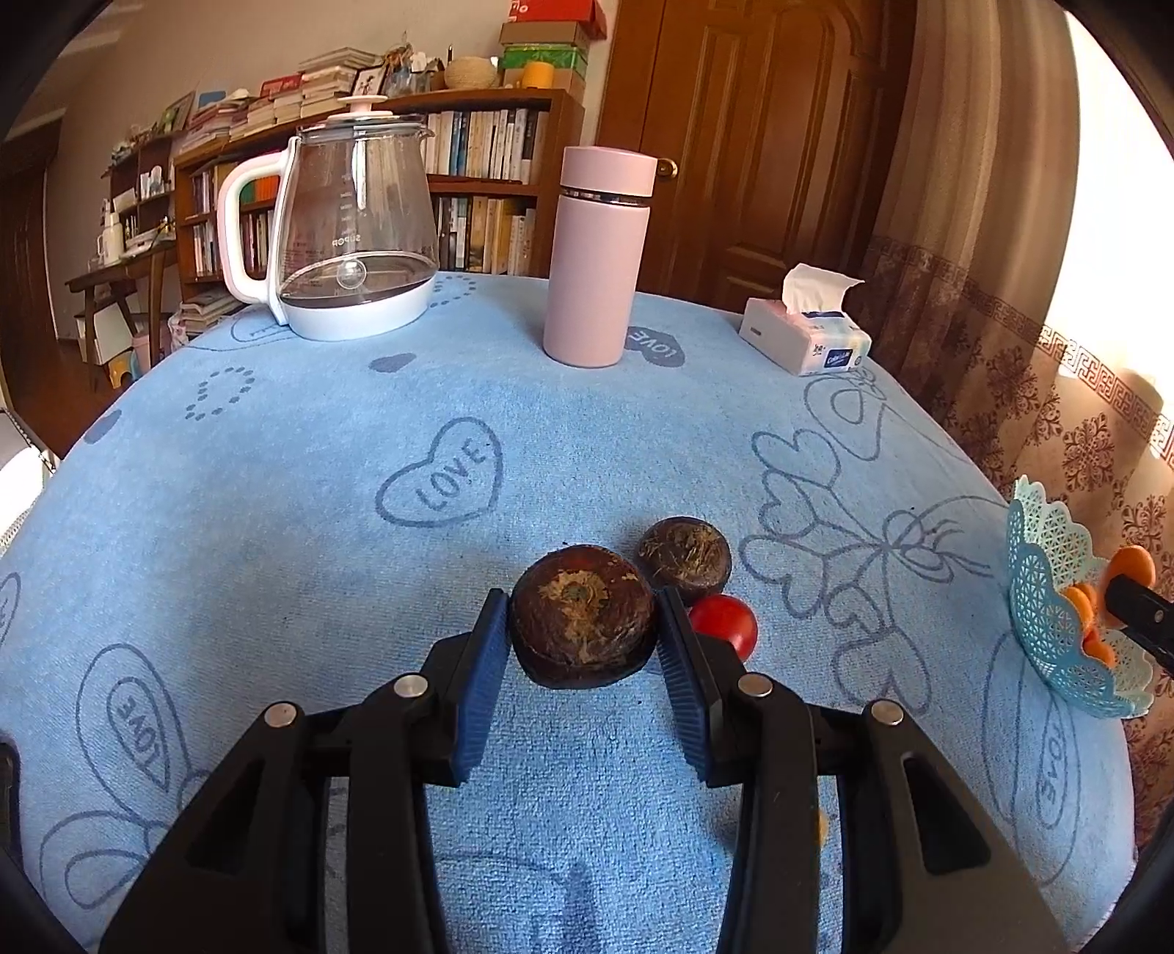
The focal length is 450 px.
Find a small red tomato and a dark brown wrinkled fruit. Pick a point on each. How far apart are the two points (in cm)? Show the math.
Small red tomato: at (719, 614), depth ~ 14.9 cm
Dark brown wrinkled fruit: at (580, 607), depth ~ 10.8 cm
Gap across the image ~ 5.1 cm
Depth gap = 14.9 - 10.8 = 4.1 cm
Straight-line distance = sqrt(gap across the image**2 + depth gap**2) = sqrt(5.1**2 + 4.1**2) = 6.5 cm
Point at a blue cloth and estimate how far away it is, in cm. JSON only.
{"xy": [283, 511], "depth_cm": 17.5}
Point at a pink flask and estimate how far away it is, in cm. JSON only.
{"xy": [601, 223], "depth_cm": 25.7}
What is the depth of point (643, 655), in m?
0.11
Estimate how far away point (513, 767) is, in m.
0.12
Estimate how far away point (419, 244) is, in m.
0.33
